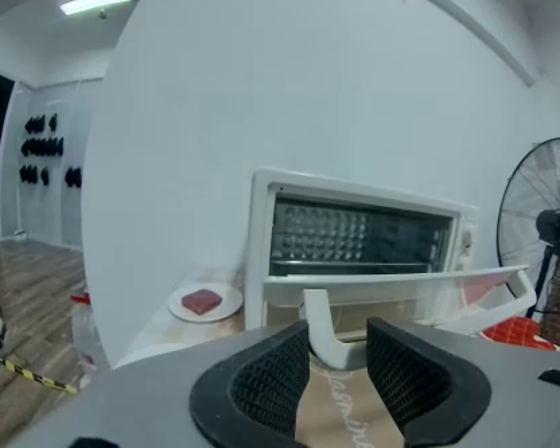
<question>What is the depth value of the surface at column 287, row 137?</question>
<answer>About 58.3 cm.</answer>
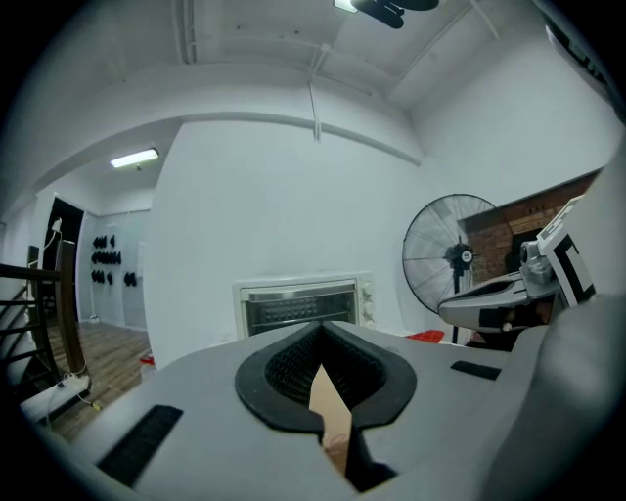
<question>What is the depth value of the surface at column 198, row 219?</question>
<answer>About 63.3 cm.</answer>
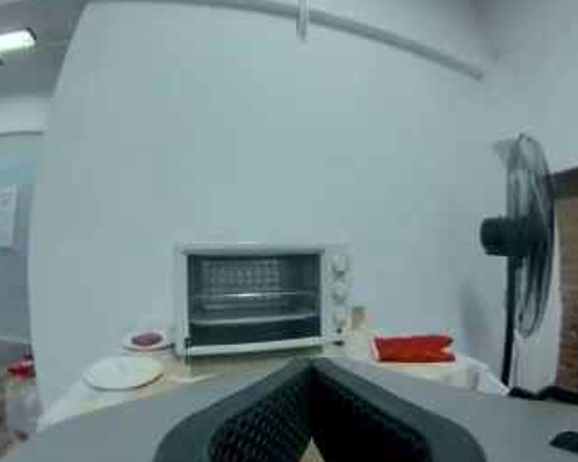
<question>What is the depth value of the surface at column 403, row 338?</question>
<answer>About 65.2 cm.</answer>
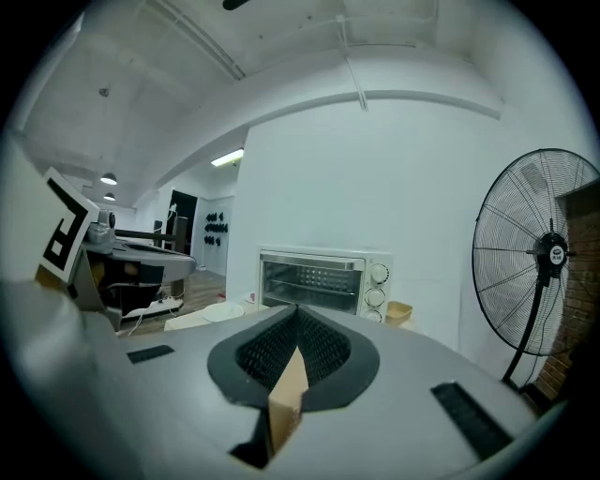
<question>What is the depth value of the surface at column 293, row 109?</question>
<answer>About 92.1 cm.</answer>
